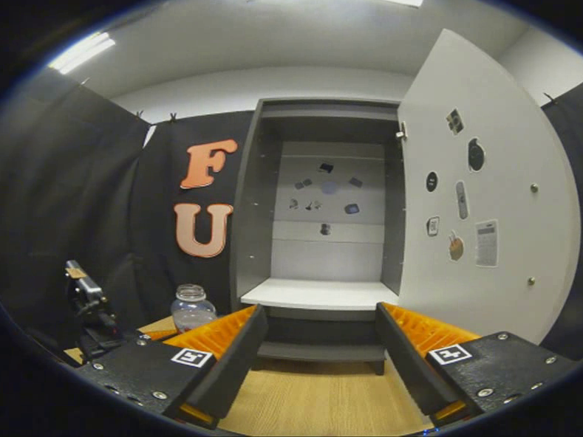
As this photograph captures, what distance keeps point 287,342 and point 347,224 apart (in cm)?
47.3

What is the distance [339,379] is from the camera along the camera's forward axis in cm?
50.6

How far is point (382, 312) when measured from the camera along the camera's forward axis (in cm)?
12.6

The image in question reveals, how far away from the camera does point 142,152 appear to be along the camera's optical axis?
2.741ft

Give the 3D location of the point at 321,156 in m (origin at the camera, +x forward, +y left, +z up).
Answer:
(0.828, -0.107, 0.256)

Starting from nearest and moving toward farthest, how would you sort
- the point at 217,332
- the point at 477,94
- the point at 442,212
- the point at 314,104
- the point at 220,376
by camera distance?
the point at 220,376 < the point at 217,332 < the point at 477,94 < the point at 442,212 < the point at 314,104

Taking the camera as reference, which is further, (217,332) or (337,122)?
(337,122)

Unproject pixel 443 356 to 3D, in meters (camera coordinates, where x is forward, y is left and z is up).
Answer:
(0.060, -0.056, -0.061)

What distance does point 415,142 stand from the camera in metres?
0.390

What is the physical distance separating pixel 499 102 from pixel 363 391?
0.707 metres

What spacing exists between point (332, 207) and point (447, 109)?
570 mm

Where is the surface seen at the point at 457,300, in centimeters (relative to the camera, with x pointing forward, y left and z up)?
(21.5, -19.6, -11.5)

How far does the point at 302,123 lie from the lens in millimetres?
647

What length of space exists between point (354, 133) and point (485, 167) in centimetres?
57.6

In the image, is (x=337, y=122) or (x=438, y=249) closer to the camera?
(x=438, y=249)

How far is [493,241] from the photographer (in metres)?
0.163

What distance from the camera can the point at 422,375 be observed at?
5.9cm

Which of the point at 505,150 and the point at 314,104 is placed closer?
the point at 505,150

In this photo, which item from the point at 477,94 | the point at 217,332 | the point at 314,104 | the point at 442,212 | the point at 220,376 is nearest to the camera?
the point at 220,376

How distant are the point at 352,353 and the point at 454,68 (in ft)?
2.377

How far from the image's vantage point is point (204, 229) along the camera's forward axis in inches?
38.10

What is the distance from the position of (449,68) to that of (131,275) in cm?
115.0

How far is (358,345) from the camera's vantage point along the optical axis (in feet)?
1.854
